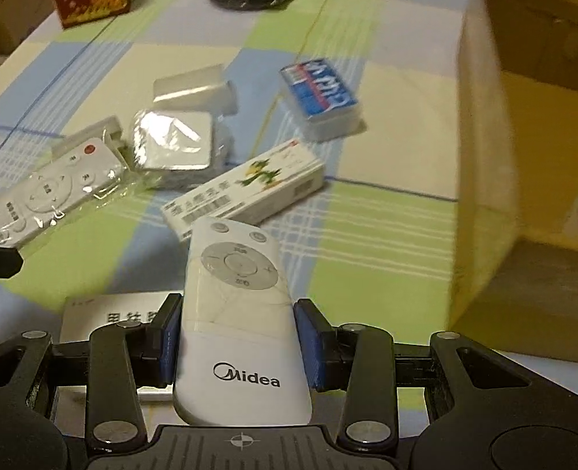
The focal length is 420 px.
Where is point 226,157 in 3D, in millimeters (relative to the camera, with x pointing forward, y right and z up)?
(373, -55, 68)

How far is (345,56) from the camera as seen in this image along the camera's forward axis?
450 millimetres

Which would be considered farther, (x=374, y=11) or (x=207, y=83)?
(x=374, y=11)

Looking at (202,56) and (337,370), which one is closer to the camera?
(337,370)

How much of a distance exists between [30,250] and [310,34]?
0.403 meters

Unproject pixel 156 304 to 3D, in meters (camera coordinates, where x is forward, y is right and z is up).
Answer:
(0.269, -0.085, -0.046)

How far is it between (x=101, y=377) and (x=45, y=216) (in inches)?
6.72

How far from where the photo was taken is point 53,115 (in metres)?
0.420

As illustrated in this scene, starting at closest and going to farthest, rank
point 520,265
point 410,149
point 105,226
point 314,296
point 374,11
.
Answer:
1. point 520,265
2. point 314,296
3. point 105,226
4. point 410,149
5. point 374,11

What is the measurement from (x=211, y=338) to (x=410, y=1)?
1.866 ft

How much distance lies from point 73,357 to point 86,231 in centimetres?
28.1

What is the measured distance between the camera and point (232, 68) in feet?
1.462

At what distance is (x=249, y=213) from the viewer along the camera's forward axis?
12.67 inches

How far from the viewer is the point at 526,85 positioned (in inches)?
16.45

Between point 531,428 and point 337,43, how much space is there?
18.80 inches

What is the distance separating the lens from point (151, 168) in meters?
0.337

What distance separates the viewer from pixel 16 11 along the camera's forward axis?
0.971 meters

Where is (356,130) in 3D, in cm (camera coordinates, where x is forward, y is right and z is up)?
(38.7, 6.4, 9.5)

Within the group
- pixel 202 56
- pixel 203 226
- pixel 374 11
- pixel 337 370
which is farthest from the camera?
pixel 374 11

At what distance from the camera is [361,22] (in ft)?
1.602

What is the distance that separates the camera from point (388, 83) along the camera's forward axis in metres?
0.424
